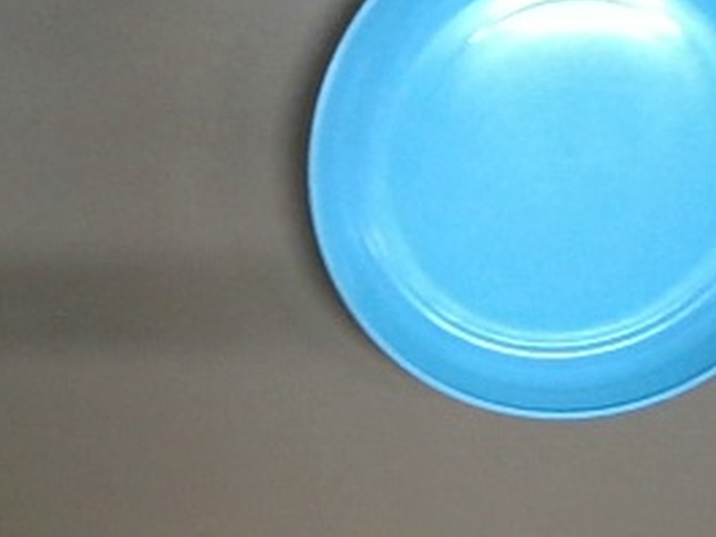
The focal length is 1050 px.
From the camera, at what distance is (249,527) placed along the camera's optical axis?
17.73 inches

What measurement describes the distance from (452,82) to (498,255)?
0.069 metres

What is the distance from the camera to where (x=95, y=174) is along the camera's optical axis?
402 millimetres

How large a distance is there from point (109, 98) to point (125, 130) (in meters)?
0.013

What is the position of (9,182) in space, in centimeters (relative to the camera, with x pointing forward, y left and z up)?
(40.2, 13.5, 3.3)

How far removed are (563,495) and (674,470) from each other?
0.048 metres

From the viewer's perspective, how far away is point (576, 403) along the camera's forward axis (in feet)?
1.365

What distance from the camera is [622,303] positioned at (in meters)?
0.418

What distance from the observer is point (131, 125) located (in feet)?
1.305

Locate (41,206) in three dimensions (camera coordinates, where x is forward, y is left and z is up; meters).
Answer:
(0.405, 0.123, 0.024)

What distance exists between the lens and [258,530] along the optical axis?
0.451 m

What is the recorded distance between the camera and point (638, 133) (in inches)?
15.80

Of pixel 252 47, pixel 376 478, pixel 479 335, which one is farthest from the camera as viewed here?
pixel 376 478

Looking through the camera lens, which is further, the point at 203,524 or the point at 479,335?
the point at 203,524

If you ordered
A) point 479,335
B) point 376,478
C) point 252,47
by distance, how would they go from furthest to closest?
point 376,478, point 479,335, point 252,47

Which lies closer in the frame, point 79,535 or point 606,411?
point 606,411

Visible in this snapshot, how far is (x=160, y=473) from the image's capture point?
0.441 metres

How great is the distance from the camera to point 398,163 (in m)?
0.400

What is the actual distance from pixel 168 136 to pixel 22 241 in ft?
0.239

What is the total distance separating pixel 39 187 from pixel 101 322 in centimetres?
5.9

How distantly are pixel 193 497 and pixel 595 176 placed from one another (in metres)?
0.213

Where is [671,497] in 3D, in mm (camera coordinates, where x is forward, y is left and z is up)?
(453, -135, -100)

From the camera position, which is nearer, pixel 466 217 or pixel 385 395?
pixel 466 217
